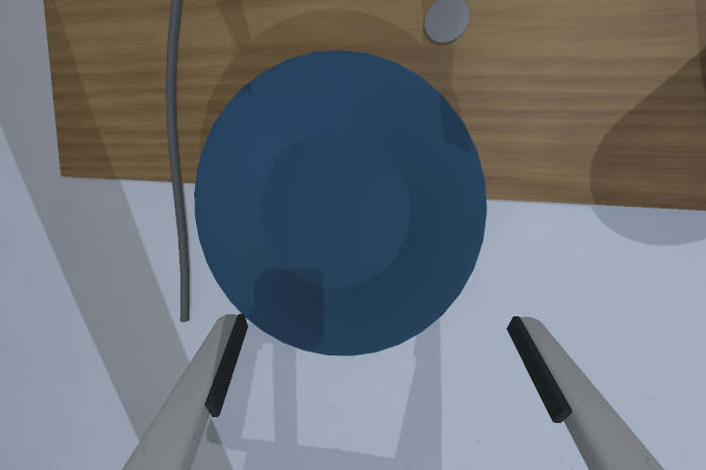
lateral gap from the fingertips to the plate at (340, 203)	left by 1.5 centimeters
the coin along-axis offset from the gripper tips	12.6 centimeters
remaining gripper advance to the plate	9.0 centimeters
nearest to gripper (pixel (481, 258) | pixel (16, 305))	pixel (481, 258)
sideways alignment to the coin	right by 4.0 centimeters
